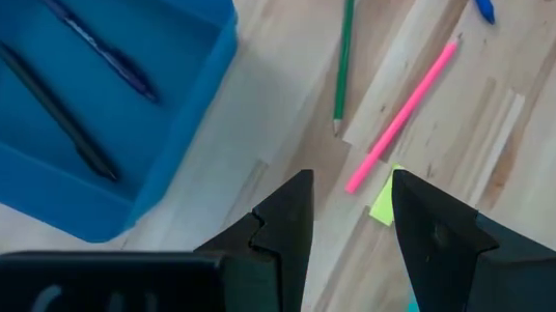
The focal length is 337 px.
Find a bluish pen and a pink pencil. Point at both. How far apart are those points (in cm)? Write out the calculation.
Bluish pen: at (95, 43), depth ~ 27.4 cm
Pink pencil: at (404, 115), depth ~ 29.1 cm
Difference in the image plane ~ 26.3 cm
Depth difference = 29.1 - 27.4 = 1.7 cm
Distance = sqrt(difference in the image plane**2 + depth difference**2) = sqrt(26.3**2 + 1.7**2) = 26.4 cm
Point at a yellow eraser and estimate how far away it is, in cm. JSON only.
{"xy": [383, 200], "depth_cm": 28.9}
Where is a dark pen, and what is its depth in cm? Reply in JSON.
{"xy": [56, 110], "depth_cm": 26.8}
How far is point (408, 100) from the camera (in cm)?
29.7
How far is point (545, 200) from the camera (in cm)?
30.1
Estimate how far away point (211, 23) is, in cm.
28.8
